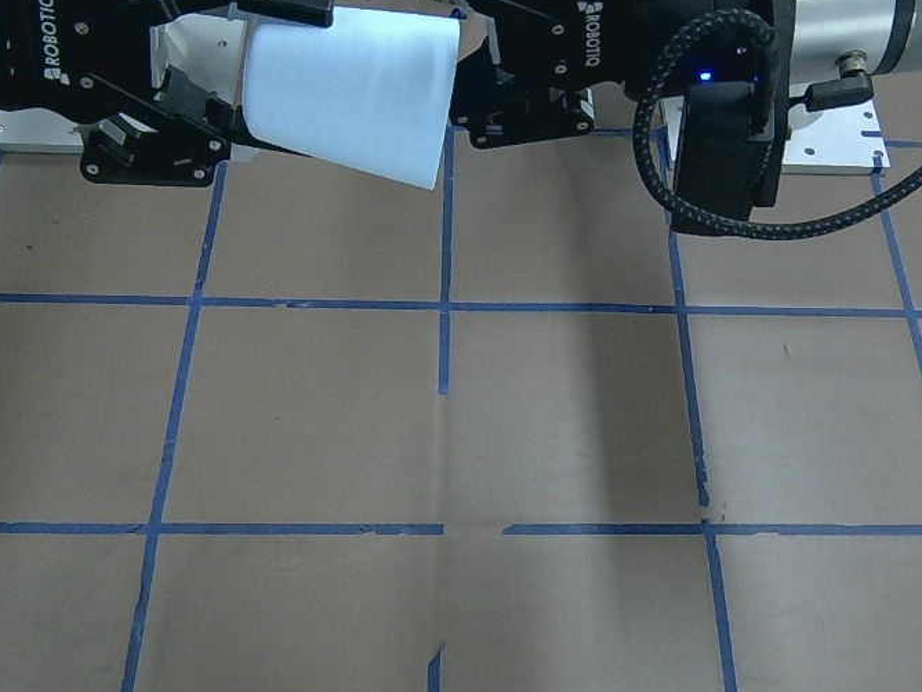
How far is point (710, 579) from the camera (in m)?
0.839
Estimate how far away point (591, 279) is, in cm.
99.3
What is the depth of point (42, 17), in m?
0.389
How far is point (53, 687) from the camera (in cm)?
77.1
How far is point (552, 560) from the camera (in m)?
0.839
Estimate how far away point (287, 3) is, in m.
0.393
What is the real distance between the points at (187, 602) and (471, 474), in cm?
26.6
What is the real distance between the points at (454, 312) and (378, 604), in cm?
30.2
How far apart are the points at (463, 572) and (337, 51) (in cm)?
52.9
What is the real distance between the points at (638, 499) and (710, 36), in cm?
56.0
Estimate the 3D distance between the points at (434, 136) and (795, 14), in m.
0.150
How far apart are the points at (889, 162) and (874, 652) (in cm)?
56.7
